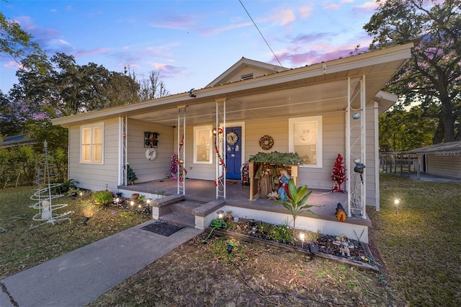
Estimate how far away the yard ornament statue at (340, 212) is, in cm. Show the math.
Endpoints: (337, 203), (345, 220)
Real span ≈ 29.5 cm
Span in the image = sqrt((345 - 337)^2 + (220 - 203)^2) = 19 px
Focal length ≈ 180 px
Distance = focal length * real span / span in the image = 180 * 29.5 / 19 = 279.5 cm
